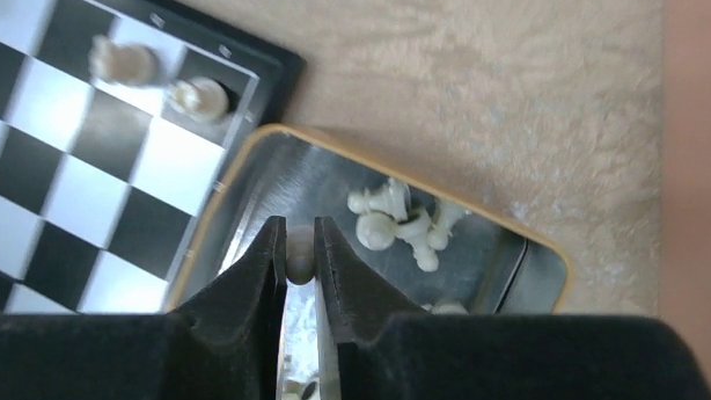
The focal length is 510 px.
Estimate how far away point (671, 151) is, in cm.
19.1
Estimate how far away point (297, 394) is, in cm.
21.8
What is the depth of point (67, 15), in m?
0.212
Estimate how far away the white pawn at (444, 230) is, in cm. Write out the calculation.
Physical span ≈ 1.9 cm
Edge pixels: (438, 249), (453, 204)
Span in the image = √((453 - 438)² + (249 - 204)²) = 47 px
Depth = focal length · physical span / span in the image = 510 · 1.9 / 47 = 20.6 cm
